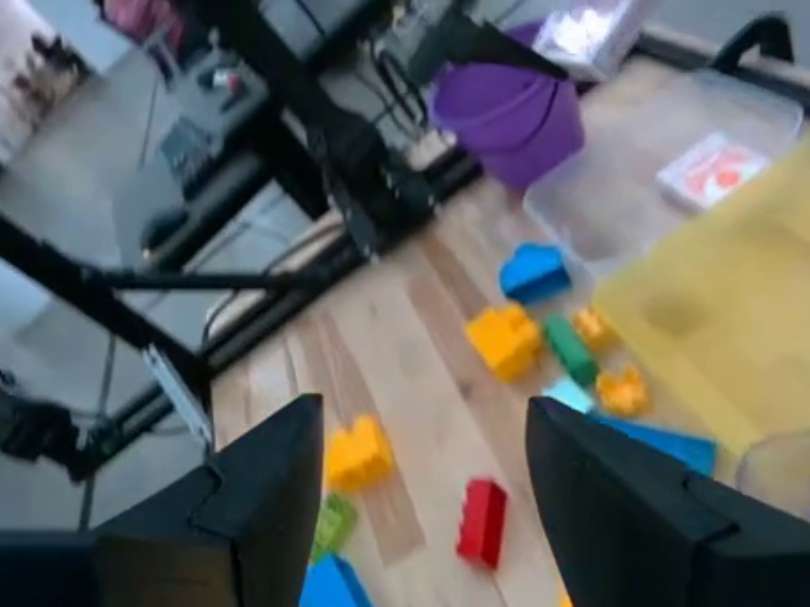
**Suppose the picture is drawn on a screen starting at its bottom row. Which shows up first, the blue block at (533, 275) or the red block at (485, 506)?**
the red block

**Compared with the orange block at (504, 335), does the red block at (485, 506) have more room between it and the photo's bottom edge?**
no

